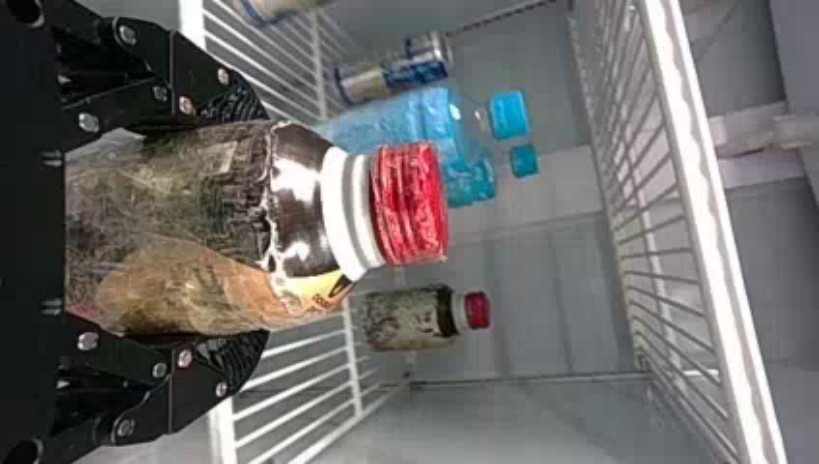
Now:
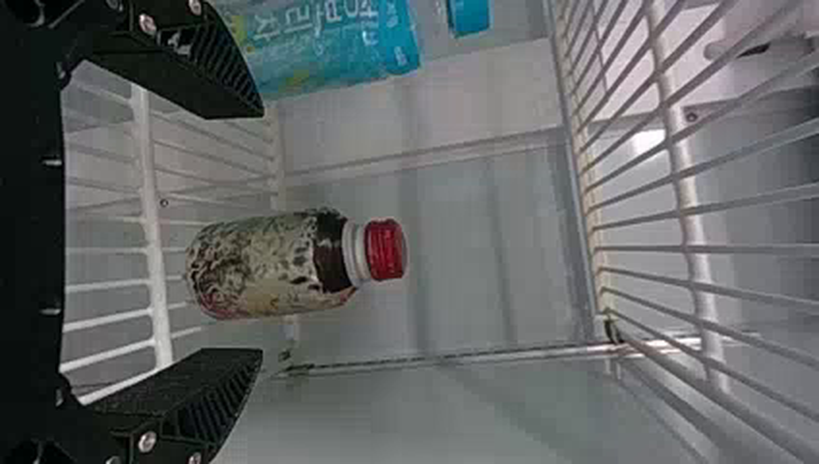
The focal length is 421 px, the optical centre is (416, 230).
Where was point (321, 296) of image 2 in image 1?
[441, 340]
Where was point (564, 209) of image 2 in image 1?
[608, 269]
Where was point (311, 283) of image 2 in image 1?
[435, 332]
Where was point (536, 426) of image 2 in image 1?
[572, 422]
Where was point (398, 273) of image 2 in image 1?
[487, 325]
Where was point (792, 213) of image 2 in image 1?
[794, 274]
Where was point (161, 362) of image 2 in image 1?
[352, 377]
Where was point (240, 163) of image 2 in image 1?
hidden
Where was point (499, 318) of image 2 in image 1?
[560, 350]
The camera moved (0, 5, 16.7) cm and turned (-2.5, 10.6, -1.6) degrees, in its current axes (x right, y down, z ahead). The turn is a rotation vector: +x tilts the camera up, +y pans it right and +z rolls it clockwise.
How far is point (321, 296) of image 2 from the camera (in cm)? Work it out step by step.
In image 1: (441, 340)
Lens distortion: small
With the camera's turn undone = (441, 340) rotated by (2.5, -10.6, 1.6) degrees = (360, 321)
Shift in x = 360 - 321 = 39 px
Pixels from centre = 360 - 416 = -56 px
Depth = (focal length * move right - pixels from centre * move ahead) / shift = (421 * 0 - (-56) * 16.7) / 39 = (0 - (-935.2)) / 39 = 935.2 / 39 = 24.0 cm
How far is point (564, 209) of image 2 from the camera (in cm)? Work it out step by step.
In image 1: (608, 269)
Lens distortion: small
With the camera's turn undone = (608, 269) rotated by (2.5, -10.6, 1.6) degrees = (519, 253)
Shift in x = 519 - 564 = -45 px
Pixels from centre = 519 - 416 = 103 px
Depth = (focal length * move right - pixels from centre * move ahead) / shift = (421 * 0 - 103 * 16.7) / (-45) = (0 - 1720.1) / (-45) = -1720.1 / (-45) = 38.2 cm
